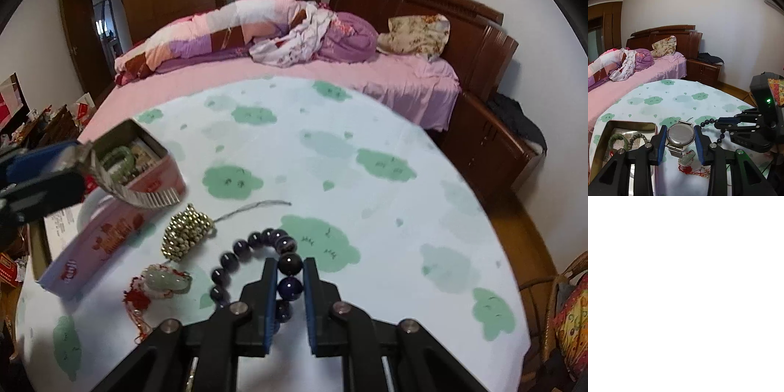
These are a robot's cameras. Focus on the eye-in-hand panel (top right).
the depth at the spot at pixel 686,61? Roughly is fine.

1.4 meters.

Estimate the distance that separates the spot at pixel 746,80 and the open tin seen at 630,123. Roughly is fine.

1.8 meters.

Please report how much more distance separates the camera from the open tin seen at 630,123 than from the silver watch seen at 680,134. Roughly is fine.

0.1 meters.

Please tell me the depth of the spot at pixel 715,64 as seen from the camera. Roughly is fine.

1.3 meters.

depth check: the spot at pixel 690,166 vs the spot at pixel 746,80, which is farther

The spot at pixel 746,80.

